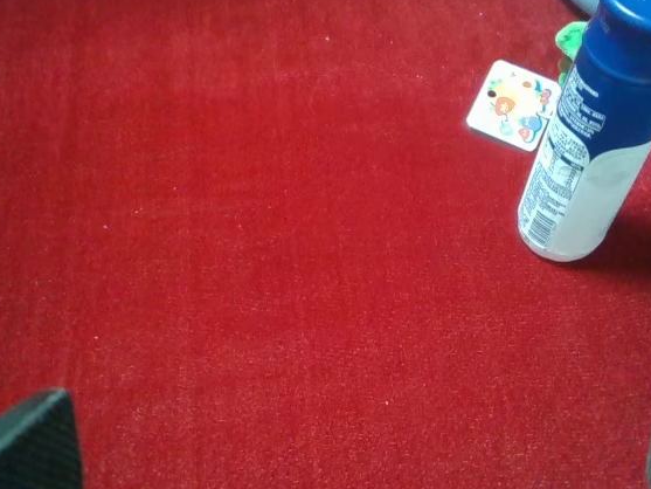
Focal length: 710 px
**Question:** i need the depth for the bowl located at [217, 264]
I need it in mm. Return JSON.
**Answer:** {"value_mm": null}

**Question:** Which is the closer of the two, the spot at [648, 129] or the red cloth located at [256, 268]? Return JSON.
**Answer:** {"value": "spot at [648, 129]"}

